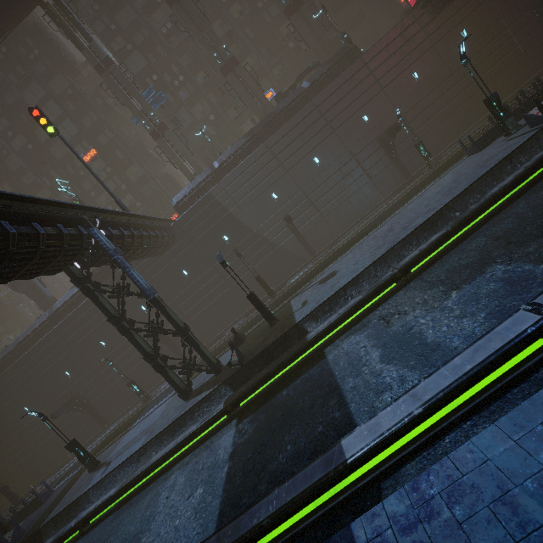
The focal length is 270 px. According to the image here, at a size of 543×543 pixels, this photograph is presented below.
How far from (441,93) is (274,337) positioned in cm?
2879

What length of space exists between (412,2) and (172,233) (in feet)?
136

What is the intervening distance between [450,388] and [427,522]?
2573 mm

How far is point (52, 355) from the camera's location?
29875mm

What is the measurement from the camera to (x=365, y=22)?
37.5 metres

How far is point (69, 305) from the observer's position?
29609mm

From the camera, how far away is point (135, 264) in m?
28.5

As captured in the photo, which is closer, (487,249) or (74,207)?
(487,249)

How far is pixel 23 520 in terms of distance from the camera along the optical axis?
20359 mm

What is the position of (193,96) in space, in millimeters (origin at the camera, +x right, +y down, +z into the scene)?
(-10544, -23796, 36875)

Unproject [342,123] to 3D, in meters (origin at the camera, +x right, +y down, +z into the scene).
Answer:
(6.96, -14.54, 26.67)

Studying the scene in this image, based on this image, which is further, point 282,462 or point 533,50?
point 533,50

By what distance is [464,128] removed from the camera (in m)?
26.9

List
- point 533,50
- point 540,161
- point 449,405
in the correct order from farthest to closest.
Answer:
1. point 533,50
2. point 540,161
3. point 449,405

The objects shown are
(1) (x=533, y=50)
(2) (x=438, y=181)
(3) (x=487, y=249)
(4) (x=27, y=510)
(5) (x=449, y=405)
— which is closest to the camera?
(5) (x=449, y=405)

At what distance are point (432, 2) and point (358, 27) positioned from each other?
1659 cm

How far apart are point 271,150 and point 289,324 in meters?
19.3

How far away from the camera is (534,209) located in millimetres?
9812

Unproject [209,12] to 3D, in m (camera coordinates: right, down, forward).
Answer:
(-8.20, -34.07, 35.69)

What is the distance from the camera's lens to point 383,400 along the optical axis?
7.42 m

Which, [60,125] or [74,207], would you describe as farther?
[60,125]

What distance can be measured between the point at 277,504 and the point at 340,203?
2571 cm

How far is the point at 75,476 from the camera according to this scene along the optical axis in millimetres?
20344
